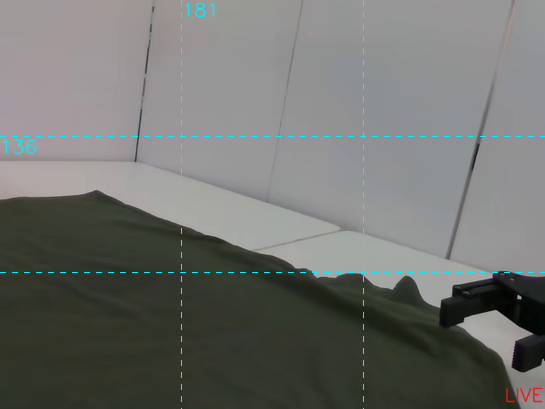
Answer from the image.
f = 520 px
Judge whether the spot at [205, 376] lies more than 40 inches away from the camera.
No

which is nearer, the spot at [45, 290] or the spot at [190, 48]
spot at [45, 290]

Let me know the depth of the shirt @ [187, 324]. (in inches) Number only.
17.7

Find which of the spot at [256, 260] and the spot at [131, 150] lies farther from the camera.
spot at [131, 150]

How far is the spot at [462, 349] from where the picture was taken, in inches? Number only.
19.2

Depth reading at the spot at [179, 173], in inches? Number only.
45.5

